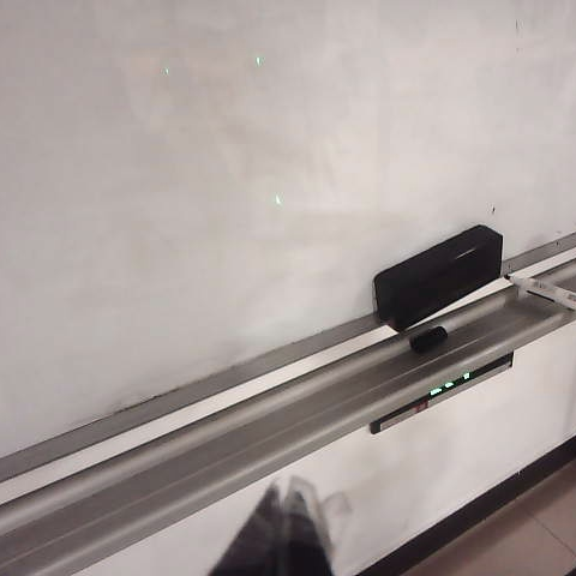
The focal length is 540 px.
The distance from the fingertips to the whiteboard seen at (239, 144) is eleven inches.
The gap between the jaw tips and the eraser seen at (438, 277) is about sixteen inches.
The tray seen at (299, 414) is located fourteen inches from the end effector's fingertips.
